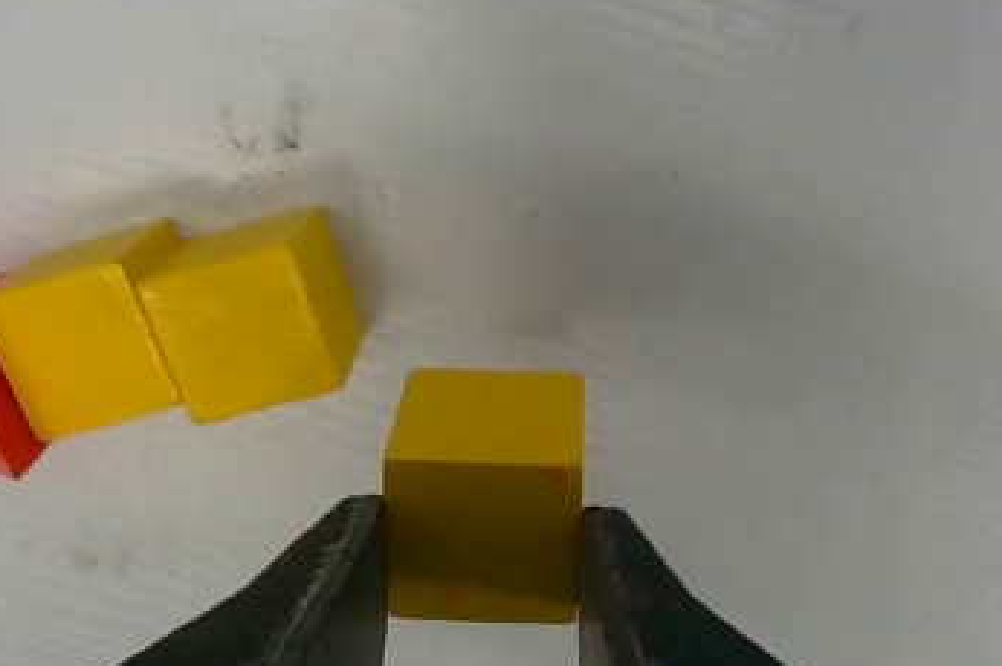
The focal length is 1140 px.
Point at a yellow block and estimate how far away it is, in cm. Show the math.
Location: (253, 308)
Edge pixels: (160, 349), (349, 286)
Size in the image = sqrt((349 - 160)**2 + (349 - 286)**2) = 199 px
Real size ~ 3.2 cm
Distance = focal length * real size / size in the image = 1140 * 3.2 / 199 = 18.3 cm
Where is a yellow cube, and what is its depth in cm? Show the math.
Location: (485, 458)
Edge pixels: (485, 372), (485, 618)
Size in the image = 618 - 372 = 246 px
Real size ~ 3.2 cm
Distance = focal length * real size / size in the image = 1140 * 3.2 / 246 = 14.8 cm
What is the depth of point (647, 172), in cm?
18.6
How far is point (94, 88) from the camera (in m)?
0.18
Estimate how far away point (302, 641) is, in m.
0.10
